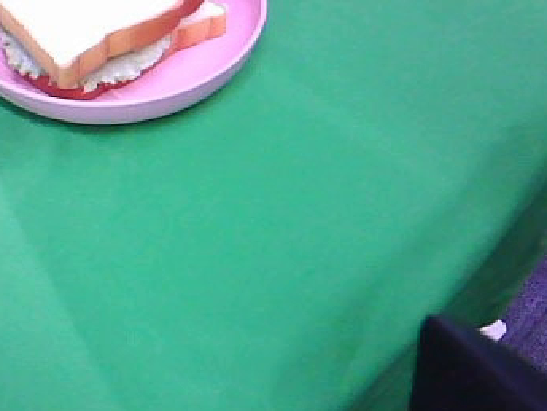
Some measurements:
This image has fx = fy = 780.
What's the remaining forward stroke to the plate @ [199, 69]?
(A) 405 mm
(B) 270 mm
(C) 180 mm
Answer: (A)
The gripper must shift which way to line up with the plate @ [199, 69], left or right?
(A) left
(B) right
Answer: (B)
